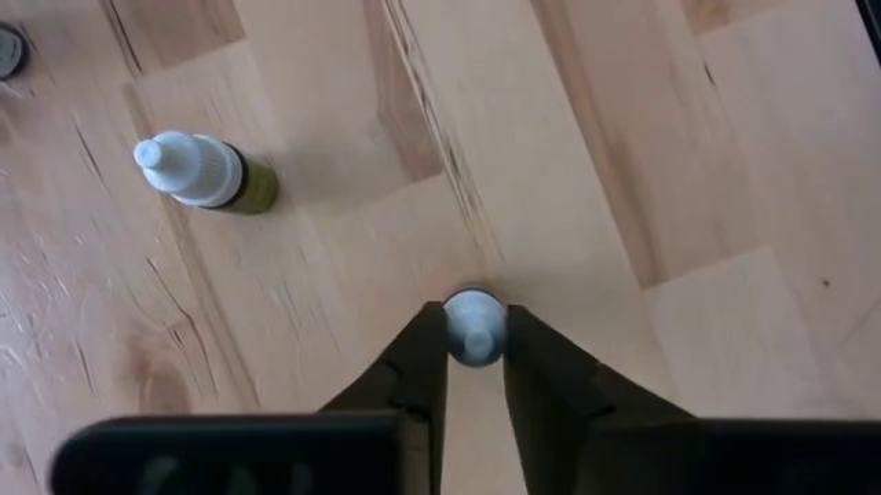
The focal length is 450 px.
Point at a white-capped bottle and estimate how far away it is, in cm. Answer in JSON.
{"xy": [197, 169], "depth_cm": 10.2}
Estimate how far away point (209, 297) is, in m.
0.14
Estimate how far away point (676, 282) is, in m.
0.14
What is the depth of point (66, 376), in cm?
14.2
